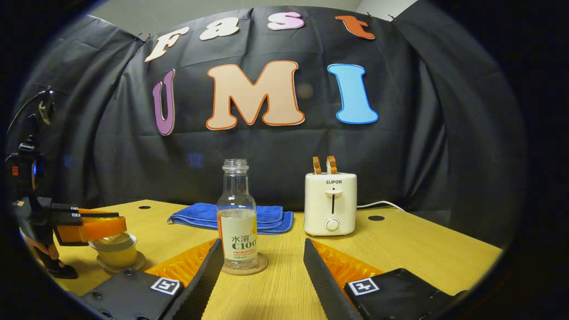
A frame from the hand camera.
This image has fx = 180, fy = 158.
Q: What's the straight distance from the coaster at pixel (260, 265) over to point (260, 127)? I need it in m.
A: 0.51
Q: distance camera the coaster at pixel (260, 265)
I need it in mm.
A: 237
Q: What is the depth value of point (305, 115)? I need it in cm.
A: 61
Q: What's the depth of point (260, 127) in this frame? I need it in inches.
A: 24
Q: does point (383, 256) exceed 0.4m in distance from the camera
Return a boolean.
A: False
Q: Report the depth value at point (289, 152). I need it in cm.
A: 61
